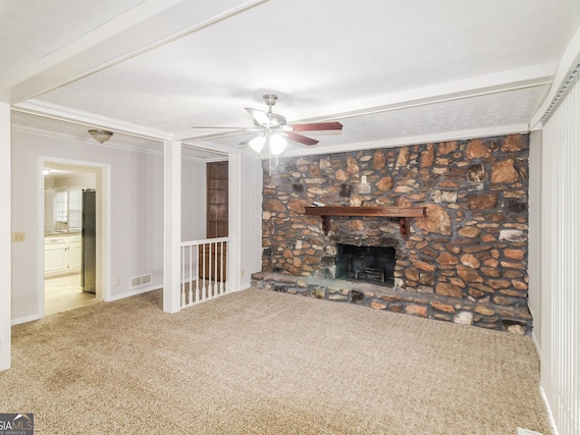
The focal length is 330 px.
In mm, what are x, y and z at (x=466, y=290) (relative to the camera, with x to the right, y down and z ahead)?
(2219, 923, 4105)

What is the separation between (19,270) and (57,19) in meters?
3.37

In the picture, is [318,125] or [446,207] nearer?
[318,125]

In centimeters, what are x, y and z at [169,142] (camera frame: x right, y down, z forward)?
(-153, -96, 422)

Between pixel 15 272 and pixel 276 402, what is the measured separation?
350cm

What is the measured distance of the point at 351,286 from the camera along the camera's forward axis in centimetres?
469

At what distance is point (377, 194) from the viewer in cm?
465

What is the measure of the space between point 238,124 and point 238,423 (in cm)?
284

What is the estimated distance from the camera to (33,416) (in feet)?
6.94

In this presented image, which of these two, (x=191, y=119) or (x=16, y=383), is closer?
(x=16, y=383)

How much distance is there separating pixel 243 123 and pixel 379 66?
1.80 meters

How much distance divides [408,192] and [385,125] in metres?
1.15

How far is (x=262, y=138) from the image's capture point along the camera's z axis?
9.57 feet

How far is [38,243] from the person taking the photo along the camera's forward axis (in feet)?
13.2

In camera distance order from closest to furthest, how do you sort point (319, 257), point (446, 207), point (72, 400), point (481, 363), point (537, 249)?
point (72, 400), point (481, 363), point (537, 249), point (446, 207), point (319, 257)

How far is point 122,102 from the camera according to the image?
117 inches

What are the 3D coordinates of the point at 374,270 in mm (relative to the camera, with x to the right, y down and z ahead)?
(1302, 814, 5032)

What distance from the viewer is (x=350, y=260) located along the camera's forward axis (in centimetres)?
524

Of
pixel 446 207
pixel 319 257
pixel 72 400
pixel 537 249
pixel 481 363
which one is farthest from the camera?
pixel 319 257

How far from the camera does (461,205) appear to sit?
4.11m

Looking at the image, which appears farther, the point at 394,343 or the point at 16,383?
the point at 394,343

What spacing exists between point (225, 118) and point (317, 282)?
2.73m

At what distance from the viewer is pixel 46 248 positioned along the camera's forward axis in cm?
635
